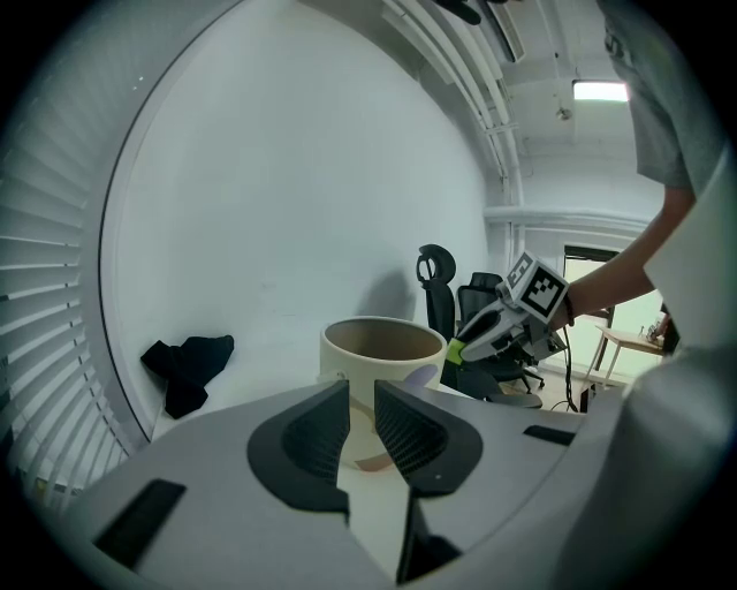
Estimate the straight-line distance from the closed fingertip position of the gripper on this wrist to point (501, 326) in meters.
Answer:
0.22

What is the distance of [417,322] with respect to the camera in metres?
1.14

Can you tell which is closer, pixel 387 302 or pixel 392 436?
pixel 392 436

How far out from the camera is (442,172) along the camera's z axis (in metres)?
1.13

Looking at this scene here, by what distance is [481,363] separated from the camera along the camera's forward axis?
1.18 metres

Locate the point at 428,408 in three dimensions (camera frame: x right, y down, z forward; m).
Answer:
(0.029, 0.051, 0.069)

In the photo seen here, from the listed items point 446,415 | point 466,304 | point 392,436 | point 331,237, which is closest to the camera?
point 446,415

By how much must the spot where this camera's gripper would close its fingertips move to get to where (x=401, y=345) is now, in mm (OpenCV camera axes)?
(60, 37, 203)

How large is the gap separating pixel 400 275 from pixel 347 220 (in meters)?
0.43

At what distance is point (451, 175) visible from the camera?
4.085 ft

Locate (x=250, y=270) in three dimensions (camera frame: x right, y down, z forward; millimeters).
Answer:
(-345, -80, 468)

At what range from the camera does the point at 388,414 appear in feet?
0.29

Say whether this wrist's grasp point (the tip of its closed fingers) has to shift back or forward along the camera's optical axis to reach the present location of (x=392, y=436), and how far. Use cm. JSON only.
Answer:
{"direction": "back", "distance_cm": 2.5}

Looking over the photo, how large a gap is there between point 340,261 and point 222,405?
58.4cm

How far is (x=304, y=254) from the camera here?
1.895ft

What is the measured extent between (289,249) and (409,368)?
0.53 m

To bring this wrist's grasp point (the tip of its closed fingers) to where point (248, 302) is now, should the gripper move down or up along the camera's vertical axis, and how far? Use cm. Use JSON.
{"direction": "up", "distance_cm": 3.5}

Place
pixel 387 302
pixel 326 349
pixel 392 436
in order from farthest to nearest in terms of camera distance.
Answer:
pixel 387 302 > pixel 326 349 > pixel 392 436

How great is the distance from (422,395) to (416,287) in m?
1.04

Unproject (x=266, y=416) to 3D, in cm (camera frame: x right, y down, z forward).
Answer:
(-4.4, 5.4, 6.3)

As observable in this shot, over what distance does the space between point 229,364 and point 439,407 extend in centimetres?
53.3

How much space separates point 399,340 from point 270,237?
482 mm

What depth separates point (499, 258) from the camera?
2.18 m

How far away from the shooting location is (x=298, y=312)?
0.60 m

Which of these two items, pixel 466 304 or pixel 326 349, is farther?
pixel 466 304

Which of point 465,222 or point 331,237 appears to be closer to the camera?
point 331,237

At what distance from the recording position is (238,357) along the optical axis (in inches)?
17.15
